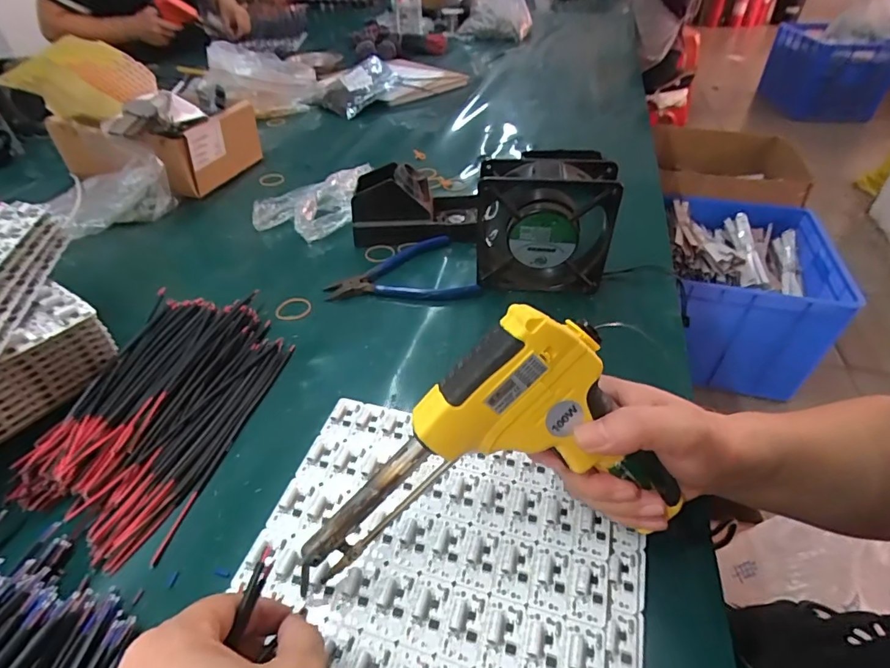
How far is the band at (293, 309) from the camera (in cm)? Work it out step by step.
Edge pixels: (275, 311), (312, 306)
Real size ≈ 3.6 cm
Apparent size = √((312 - 275)² + (311 - 306)²) = 37 px
Focal length ≈ 470 px
Depth = focal length · real size / apparent size = 470 · 3.6 / 37 = 45.7 cm
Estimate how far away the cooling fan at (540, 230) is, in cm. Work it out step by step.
Edge pixels: (476, 204), (620, 204)
Real size ≈ 13.3 cm
Apparent size = 620 - 476 = 144 px
Depth = focal length · real size / apparent size = 470 · 13.3 / 144 = 43.4 cm
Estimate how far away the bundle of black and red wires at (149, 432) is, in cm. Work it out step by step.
Edge pixels: (269, 320), (91, 552)
Real size ≈ 22.7 cm
Apparent size = √((269 - 91)² + (552 - 320)²) = 292 px
Depth = focal length · real size / apparent size = 470 · 22.7 / 292 = 36.5 cm
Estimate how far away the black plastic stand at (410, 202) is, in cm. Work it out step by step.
Edge pixels: (351, 209), (477, 201)
Real size ≈ 14.6 cm
Apparent size = √((477 - 351)² + (209 - 201)²) = 126 px
Depth = focal length · real size / apparent size = 470 · 14.6 / 126 = 54.5 cm
